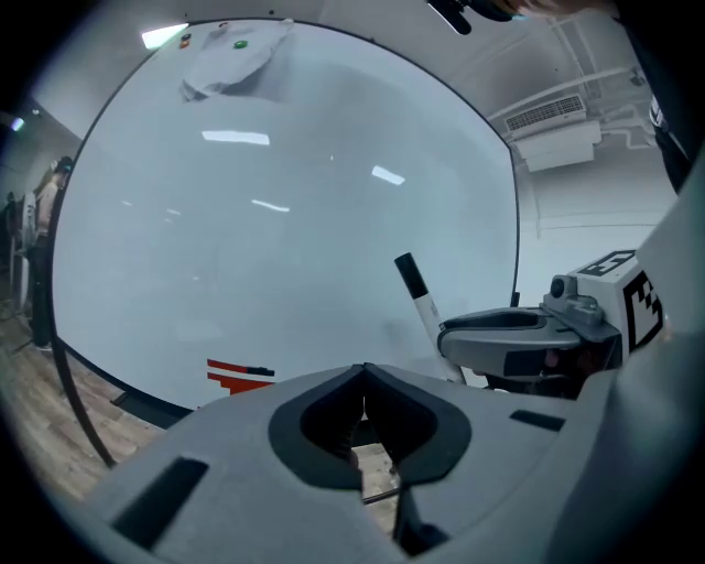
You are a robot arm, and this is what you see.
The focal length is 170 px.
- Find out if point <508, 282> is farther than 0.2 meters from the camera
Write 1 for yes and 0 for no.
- 1
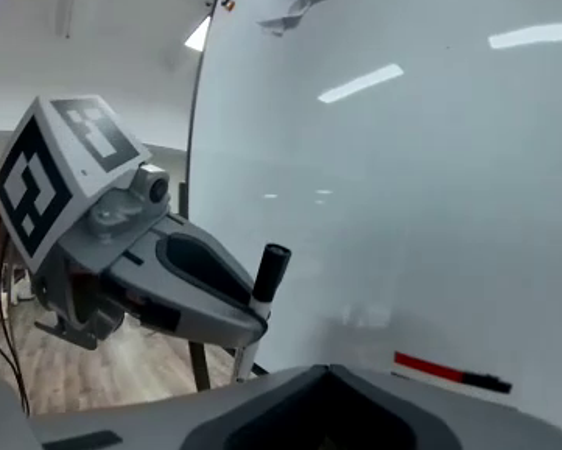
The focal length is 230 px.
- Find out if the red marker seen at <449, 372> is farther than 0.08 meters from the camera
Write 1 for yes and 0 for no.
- 1
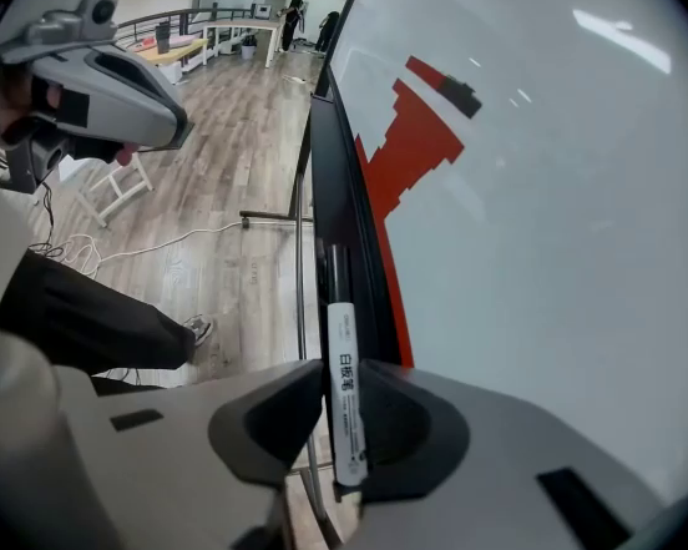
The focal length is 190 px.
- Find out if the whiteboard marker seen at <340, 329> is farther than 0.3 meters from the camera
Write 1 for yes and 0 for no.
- 0
